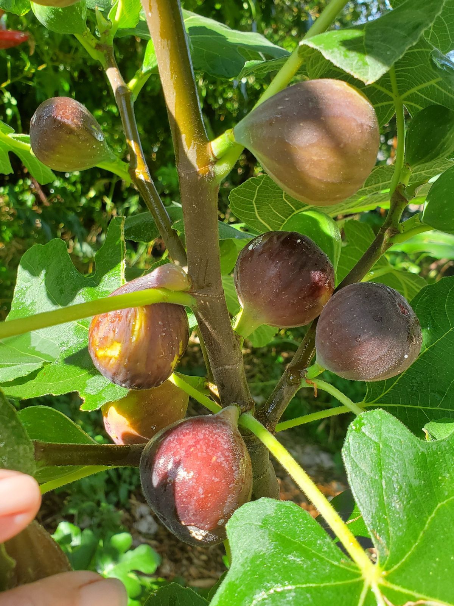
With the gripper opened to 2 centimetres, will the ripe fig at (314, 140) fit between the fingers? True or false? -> False.
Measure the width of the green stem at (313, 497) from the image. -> 0.5 centimetres.
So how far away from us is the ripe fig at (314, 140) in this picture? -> 28.2 centimetres.
